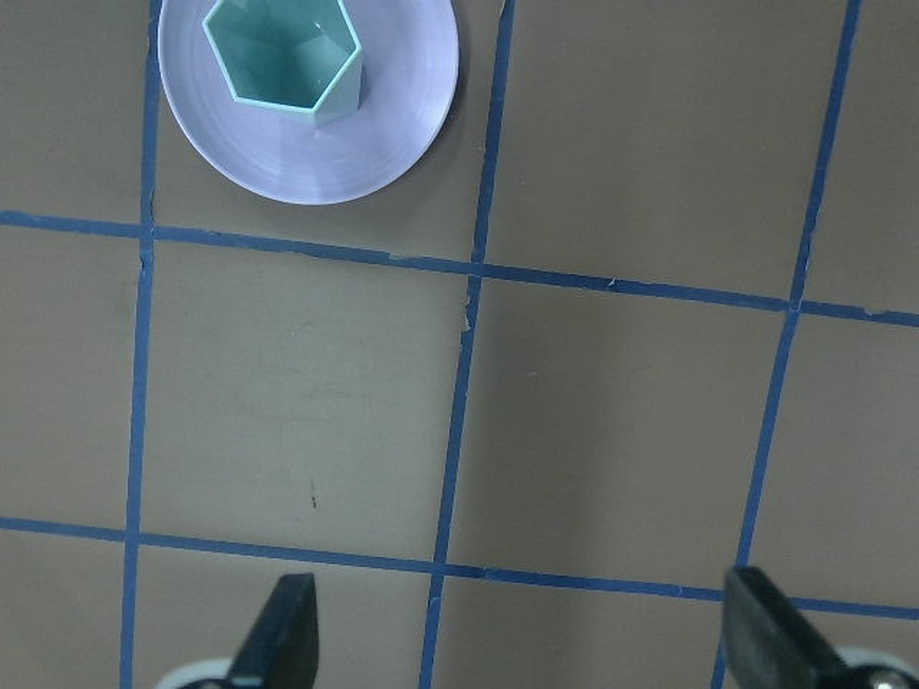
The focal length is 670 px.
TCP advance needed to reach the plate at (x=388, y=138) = 33.1 cm
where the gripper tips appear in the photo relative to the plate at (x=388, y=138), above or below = below
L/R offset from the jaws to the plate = left: 6.8 cm
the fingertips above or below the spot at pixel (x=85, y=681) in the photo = above
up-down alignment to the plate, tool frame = up: 16.9 cm
